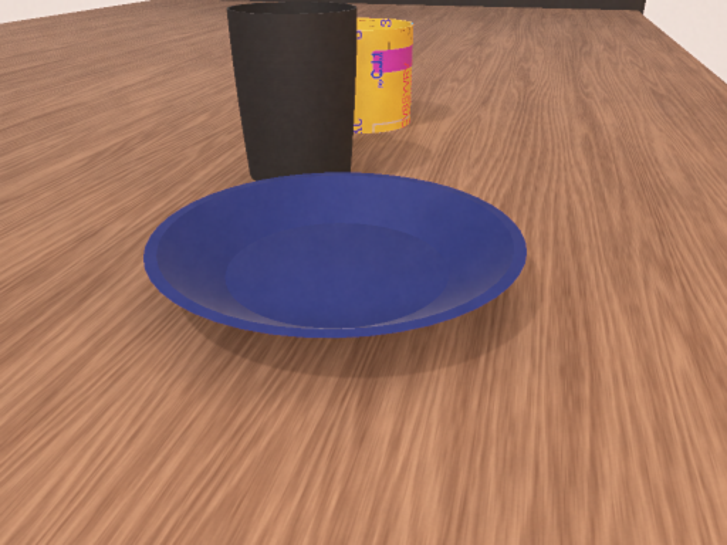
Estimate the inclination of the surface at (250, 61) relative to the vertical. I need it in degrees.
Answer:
2 degrees
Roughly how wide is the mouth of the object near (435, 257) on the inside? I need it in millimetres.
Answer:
146 mm
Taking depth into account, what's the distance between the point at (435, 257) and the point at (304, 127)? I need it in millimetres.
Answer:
118 mm
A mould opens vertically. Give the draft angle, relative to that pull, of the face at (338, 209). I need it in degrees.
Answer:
58 degrees
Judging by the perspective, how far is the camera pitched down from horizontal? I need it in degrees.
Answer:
28 degrees
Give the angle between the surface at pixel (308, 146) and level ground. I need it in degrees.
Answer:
86 degrees
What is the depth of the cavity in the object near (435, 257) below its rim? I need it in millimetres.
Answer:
16 mm
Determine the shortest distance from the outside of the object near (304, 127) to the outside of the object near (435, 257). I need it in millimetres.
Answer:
28 mm
